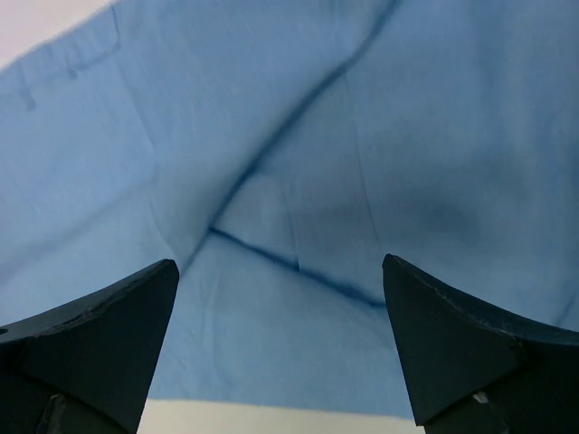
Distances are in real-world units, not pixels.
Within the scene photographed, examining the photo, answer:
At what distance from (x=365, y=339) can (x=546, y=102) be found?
0.140 meters

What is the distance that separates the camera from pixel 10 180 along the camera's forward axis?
0.262 metres

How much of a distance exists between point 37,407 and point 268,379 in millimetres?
180

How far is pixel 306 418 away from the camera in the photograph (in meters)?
0.237

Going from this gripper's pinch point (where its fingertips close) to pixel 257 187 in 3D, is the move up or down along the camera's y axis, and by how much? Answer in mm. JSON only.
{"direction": "up", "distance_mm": 37}

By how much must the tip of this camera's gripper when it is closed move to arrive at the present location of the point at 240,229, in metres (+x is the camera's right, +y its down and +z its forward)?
(-0.024, -0.014, 0.056)

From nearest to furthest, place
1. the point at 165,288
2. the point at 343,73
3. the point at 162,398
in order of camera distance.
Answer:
the point at 165,288 → the point at 343,73 → the point at 162,398

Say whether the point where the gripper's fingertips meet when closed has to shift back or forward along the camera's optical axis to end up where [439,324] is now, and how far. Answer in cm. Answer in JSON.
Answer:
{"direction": "back", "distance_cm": 5.7}

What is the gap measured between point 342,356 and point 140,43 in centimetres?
20.6

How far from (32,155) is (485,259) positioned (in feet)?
0.946

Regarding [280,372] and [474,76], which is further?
[280,372]

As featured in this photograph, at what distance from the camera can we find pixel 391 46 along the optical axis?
15.4cm

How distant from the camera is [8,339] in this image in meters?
0.069

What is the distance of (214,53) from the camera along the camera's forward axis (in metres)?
0.179

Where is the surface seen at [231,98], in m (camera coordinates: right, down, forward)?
(-0.031, -0.062, 0.183)

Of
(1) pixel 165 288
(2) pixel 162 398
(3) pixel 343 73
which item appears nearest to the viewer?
(1) pixel 165 288

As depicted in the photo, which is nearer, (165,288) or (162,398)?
(165,288)

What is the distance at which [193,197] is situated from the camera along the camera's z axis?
211mm

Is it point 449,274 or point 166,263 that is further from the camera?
point 449,274

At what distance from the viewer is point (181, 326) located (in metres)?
0.242

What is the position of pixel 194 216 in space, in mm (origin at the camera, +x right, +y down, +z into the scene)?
(-58, -2, 214)

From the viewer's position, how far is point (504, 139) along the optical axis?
5.91 inches

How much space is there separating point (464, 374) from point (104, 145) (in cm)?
22.4

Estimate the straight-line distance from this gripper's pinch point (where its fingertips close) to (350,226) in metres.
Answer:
0.050

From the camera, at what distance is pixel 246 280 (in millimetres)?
213

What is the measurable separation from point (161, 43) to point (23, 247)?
0.204 m

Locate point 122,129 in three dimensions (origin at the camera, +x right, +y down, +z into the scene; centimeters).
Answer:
(-10.0, -5.4, 21.2)
